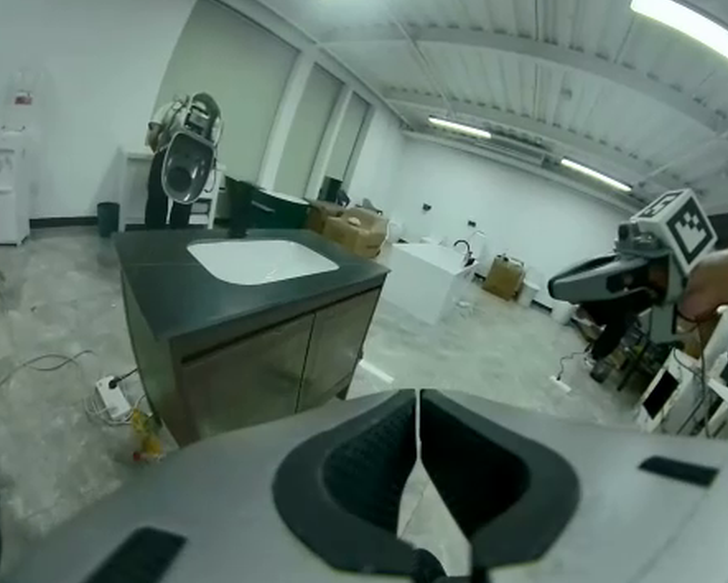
### Give me the depth of the spot at column 519, row 203. Give it in meters. Answer in JSON.
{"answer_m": 4.0}

### Give me the depth of the spot at column 539, row 106. Give it in meters. Answer in JSON.
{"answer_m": 2.2}

### Give me the depth of the spot at column 415, row 369. Give it in meters. Answer in JSON.
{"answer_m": 1.7}

### Give me the depth of the spot at column 496, row 320. Give it in meters. Answer in JSON.
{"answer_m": 3.0}

